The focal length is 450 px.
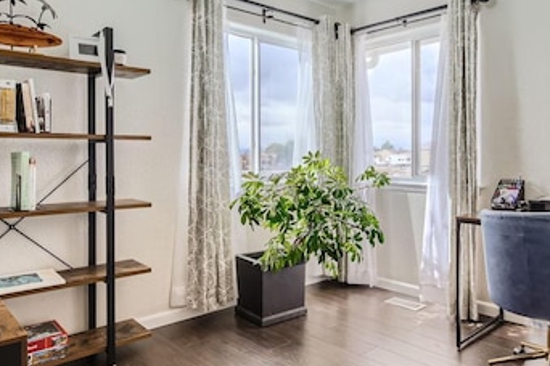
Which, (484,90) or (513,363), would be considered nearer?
(513,363)

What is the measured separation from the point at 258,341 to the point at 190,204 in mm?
980

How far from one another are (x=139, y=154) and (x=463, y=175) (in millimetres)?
2138

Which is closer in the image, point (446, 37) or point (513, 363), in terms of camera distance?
point (513, 363)

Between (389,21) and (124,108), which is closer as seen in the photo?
(124,108)

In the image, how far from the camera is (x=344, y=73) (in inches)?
151

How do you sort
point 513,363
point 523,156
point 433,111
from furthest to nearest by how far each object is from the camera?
point 433,111 → point 523,156 → point 513,363

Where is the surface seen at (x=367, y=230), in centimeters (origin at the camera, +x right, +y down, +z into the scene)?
(64, 32, 302)

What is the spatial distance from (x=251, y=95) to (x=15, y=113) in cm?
168

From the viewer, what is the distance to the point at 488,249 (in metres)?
2.13

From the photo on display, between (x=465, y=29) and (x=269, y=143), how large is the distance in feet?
5.64

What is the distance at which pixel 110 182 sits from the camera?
101 inches

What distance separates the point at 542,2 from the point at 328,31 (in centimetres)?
170

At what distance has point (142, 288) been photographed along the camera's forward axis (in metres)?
3.07

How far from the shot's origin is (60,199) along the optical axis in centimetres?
275

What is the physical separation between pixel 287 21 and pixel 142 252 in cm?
207

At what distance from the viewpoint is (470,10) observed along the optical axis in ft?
9.46

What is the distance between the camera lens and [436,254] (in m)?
3.30

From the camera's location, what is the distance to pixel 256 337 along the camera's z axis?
2892mm

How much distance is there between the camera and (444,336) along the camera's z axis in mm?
2746

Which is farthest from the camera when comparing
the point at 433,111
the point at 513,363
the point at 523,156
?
the point at 433,111

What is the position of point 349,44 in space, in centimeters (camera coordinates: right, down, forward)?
(66, -122, 383)

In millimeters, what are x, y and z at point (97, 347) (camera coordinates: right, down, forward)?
(-912, 859, 2597)
